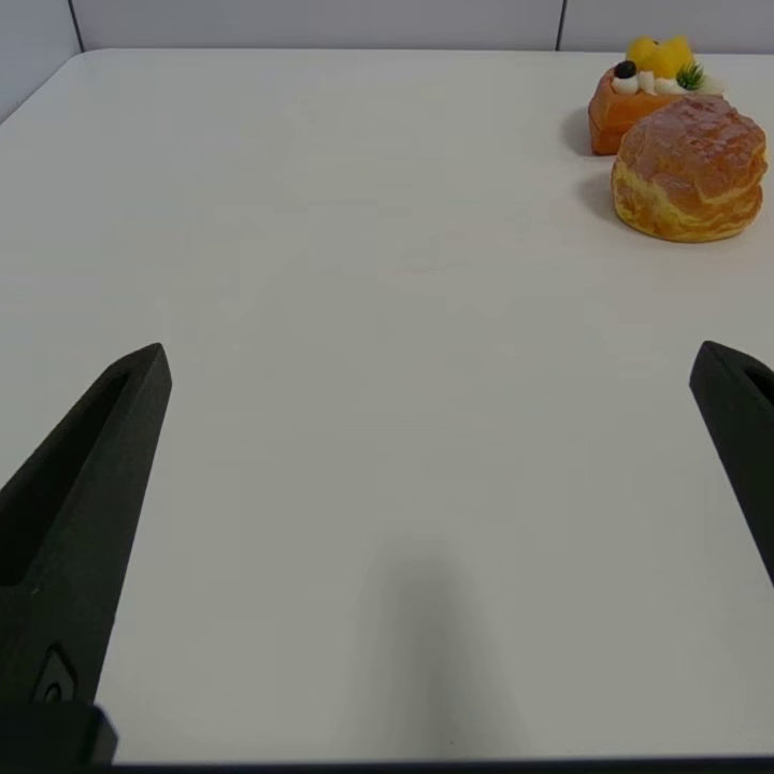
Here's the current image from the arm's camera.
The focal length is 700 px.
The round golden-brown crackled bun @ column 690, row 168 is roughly 68 millimeters across.
